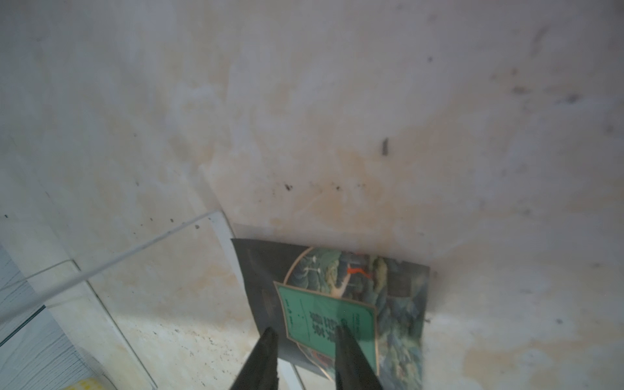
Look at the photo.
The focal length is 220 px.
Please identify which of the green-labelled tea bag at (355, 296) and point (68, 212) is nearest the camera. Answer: green-labelled tea bag at (355, 296)
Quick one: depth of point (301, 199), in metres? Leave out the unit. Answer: 0.092
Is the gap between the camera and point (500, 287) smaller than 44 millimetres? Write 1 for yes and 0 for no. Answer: 0
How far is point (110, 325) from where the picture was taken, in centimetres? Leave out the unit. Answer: 32.6
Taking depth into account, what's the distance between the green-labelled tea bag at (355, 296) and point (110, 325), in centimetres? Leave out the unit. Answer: 41.1
